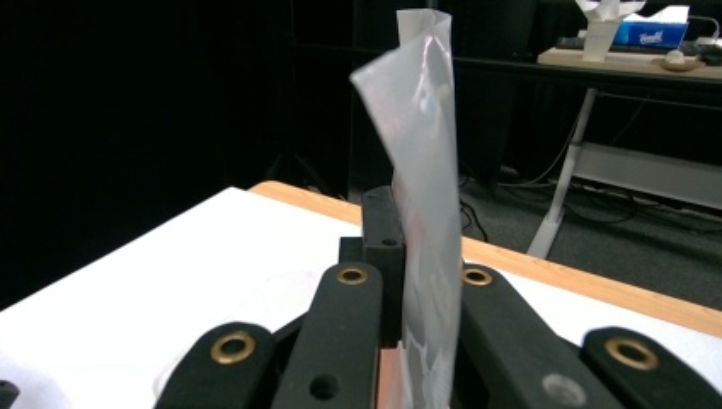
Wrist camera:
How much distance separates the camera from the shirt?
Shirt not visible
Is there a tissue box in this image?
Yes
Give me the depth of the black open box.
Not in this picture
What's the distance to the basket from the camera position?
No basket visible
